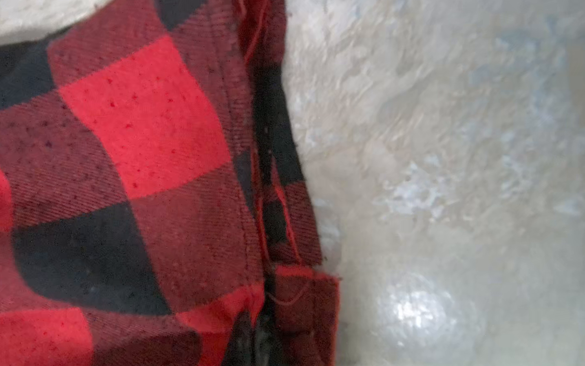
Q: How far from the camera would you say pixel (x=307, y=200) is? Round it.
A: 10 cm
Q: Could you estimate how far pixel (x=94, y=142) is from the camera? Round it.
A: 9 cm
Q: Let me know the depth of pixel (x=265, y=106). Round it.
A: 10 cm
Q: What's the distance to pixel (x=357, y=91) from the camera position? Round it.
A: 10 cm
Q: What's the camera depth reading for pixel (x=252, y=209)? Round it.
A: 10 cm
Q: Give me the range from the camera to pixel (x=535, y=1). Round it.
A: 9 cm
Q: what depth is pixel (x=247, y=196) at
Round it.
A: 10 cm
